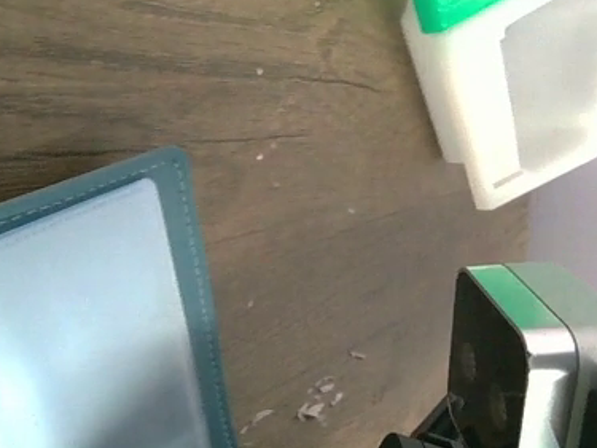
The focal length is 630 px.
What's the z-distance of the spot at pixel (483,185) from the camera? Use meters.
0.330 m
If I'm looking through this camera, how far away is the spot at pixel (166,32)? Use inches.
6.8 in
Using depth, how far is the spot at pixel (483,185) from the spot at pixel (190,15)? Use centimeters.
19.9 cm
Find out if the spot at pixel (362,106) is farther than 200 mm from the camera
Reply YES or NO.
YES
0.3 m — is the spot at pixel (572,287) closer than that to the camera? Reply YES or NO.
YES
